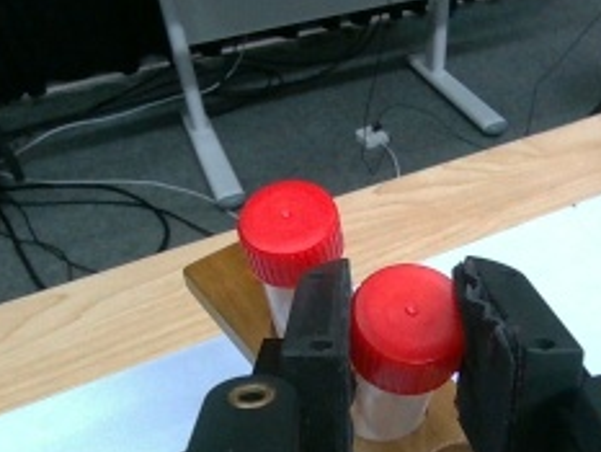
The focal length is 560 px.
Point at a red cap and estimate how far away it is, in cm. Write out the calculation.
Location: (408, 329)
Edge pixels: (407, 264), (407, 393)
Size in the image = 393 − 264 = 129 px
Physical size ≈ 2.2 cm
Distance from the camera = focal length × physical size / size in the image = 560 × 2.2 / 129 = 9.6 cm
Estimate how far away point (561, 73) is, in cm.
176.9
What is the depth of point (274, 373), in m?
0.082
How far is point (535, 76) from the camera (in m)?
1.769
